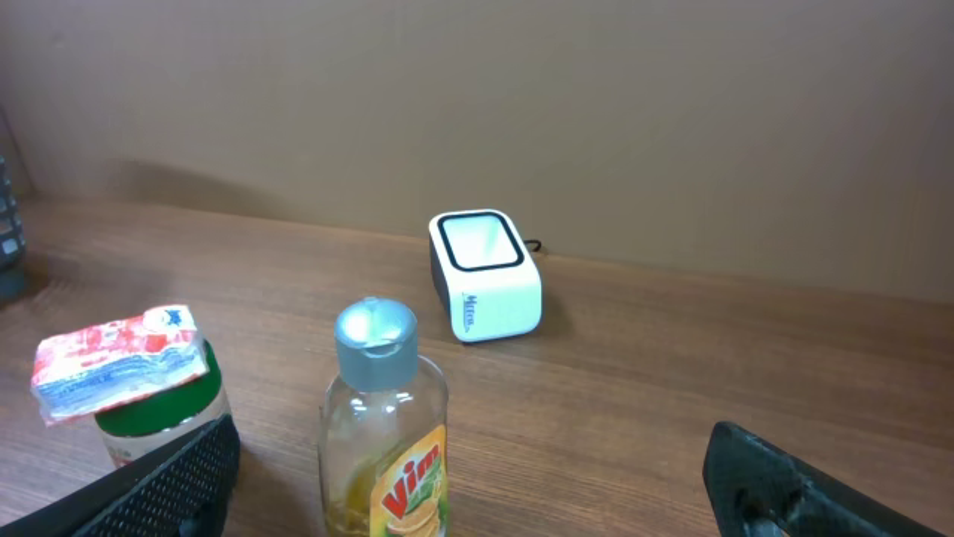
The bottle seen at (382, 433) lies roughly 10.1 centimetres from the fingertips.
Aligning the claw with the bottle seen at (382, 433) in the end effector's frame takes 3.5 centimetres left and 6.4 centimetres down.
